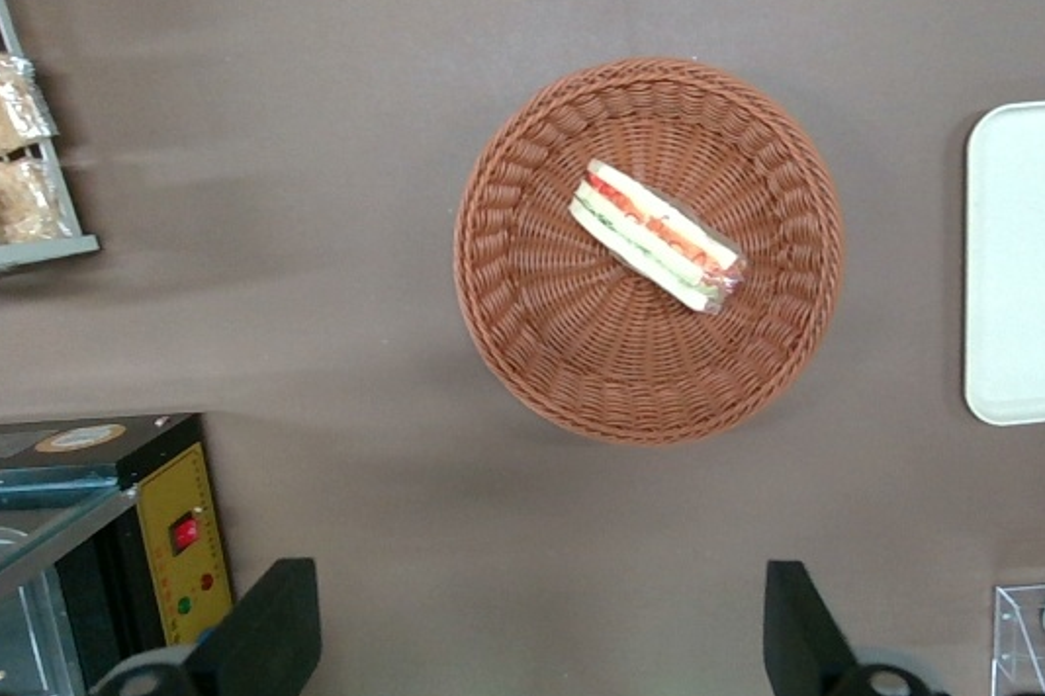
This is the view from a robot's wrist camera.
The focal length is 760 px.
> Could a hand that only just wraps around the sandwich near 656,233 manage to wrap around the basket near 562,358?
no
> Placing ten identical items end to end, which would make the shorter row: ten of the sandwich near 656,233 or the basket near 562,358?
the sandwich
